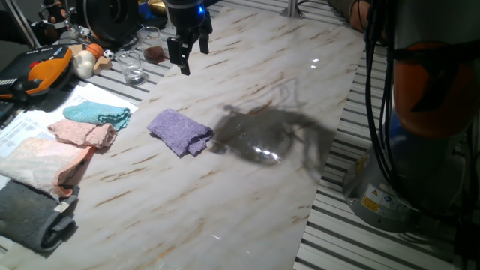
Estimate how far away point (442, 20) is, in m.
0.450
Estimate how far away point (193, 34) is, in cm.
75.5
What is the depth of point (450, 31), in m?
0.450
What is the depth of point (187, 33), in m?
0.747
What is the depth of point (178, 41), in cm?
72.4
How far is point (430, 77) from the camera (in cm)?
47.6
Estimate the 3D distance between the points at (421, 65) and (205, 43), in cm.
50.9
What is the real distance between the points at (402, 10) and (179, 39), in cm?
44.1
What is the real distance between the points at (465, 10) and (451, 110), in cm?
13.1
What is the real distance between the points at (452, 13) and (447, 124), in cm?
15.2
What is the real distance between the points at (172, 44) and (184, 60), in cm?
5.1
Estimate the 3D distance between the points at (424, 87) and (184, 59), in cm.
48.7
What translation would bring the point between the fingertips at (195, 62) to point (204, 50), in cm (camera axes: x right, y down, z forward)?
2.0, -3.4, 1.8
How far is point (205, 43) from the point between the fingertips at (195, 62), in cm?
5.2
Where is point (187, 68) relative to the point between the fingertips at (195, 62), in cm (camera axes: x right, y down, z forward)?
-1.3, 2.3, -4.6
